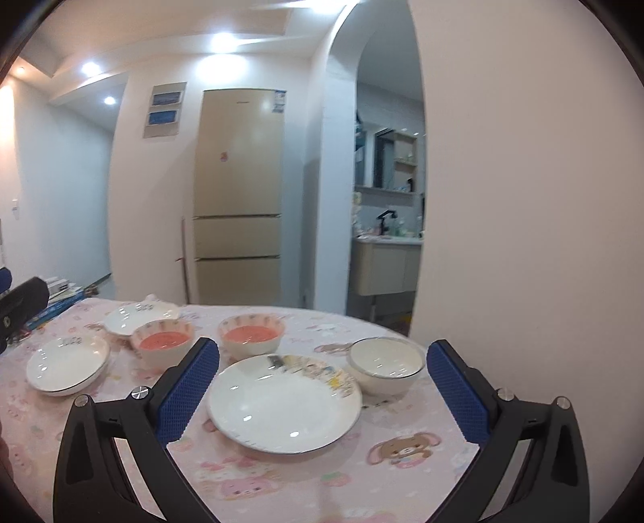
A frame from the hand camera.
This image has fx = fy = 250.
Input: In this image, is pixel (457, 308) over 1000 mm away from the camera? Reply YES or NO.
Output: NO.
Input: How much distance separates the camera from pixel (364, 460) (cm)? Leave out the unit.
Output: 21.7
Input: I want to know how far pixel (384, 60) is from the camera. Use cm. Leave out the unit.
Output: 145.3
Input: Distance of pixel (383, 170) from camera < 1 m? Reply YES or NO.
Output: NO.
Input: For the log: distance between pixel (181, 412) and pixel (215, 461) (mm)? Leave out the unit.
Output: 219
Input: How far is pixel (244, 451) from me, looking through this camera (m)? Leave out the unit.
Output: 0.220
